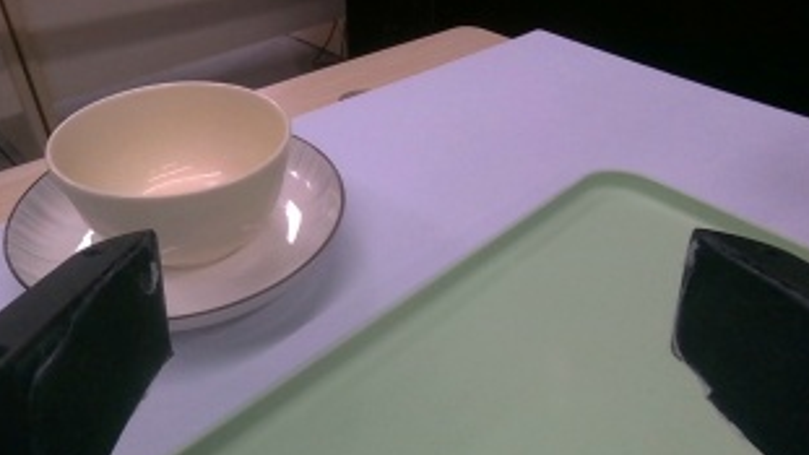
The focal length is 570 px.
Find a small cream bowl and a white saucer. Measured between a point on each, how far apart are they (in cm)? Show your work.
Small cream bowl: at (167, 157), depth ~ 34.9 cm
White saucer: at (217, 289), depth ~ 29.4 cm
Gap across the image ~ 8.7 cm
Depth gap = 34.9 - 29.4 = 5.5 cm
Straight-line distance = sqrt(gap across the image**2 + depth gap**2) = sqrt(8.7**2 + 5.5**2) = 10.3 cm
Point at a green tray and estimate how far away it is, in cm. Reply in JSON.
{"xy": [508, 409], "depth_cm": 24.7}
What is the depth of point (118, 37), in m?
1.400
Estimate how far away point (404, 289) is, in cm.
30.8
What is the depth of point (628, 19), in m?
0.944
